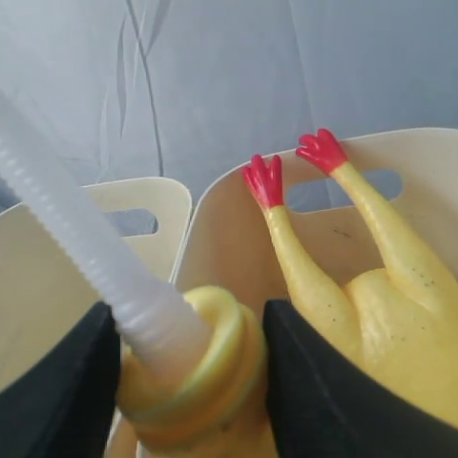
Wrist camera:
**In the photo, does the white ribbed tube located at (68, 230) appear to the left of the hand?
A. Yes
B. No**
A.

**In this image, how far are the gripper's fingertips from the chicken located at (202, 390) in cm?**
2.6 cm

